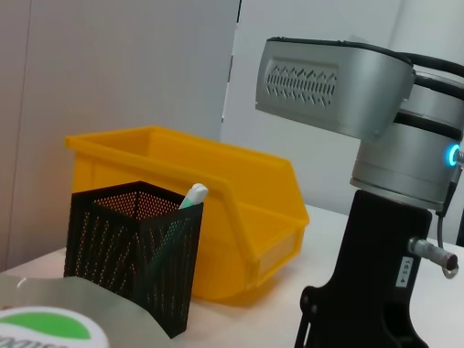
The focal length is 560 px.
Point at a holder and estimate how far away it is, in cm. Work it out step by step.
Pixel: (133, 253)
Edges: (66, 246), (195, 266)
Apparent size = sqrt((195 - 66)^2 + (266 - 246)^2) = 131 px
True size: about 9.7 cm
Depth = focal length * true size / apparent size = 560 * 9.7 / 131 = 41.5 cm
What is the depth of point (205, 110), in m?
0.857
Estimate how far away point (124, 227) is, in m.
0.392
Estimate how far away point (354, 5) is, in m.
0.846
